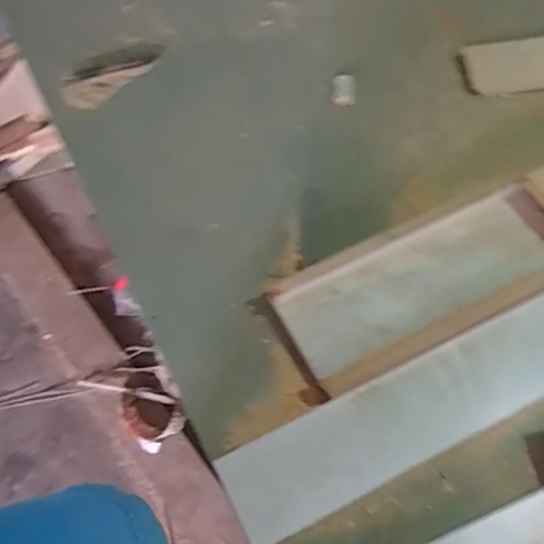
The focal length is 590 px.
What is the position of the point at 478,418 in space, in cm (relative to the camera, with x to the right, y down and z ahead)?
(22.6, 16.0, 63.4)

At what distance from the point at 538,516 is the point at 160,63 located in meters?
0.832

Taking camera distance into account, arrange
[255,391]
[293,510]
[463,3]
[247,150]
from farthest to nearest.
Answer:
[463,3] > [247,150] > [255,391] > [293,510]

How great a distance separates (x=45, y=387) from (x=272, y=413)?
1.154 metres

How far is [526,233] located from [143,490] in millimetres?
1116

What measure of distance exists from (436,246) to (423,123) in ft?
0.781

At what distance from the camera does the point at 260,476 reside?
1.951 feet

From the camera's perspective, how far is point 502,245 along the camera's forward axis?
0.727 m

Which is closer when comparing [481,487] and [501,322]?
[481,487]

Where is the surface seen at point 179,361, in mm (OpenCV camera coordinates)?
(-112, 110, 718)

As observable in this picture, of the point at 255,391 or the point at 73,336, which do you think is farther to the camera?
the point at 73,336

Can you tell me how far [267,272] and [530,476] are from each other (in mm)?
383

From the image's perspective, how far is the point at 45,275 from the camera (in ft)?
5.986

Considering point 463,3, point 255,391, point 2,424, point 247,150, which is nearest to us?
point 255,391

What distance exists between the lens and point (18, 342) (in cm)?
164.7

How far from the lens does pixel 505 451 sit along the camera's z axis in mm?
616

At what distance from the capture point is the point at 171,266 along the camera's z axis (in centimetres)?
77.1

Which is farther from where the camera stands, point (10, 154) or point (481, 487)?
point (10, 154)

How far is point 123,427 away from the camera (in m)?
1.490

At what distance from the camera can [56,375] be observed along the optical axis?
1624mm

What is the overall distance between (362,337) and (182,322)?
223 millimetres

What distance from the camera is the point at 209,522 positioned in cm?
140.5

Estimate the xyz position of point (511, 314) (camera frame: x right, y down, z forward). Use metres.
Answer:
(0.278, 0.050, 0.682)
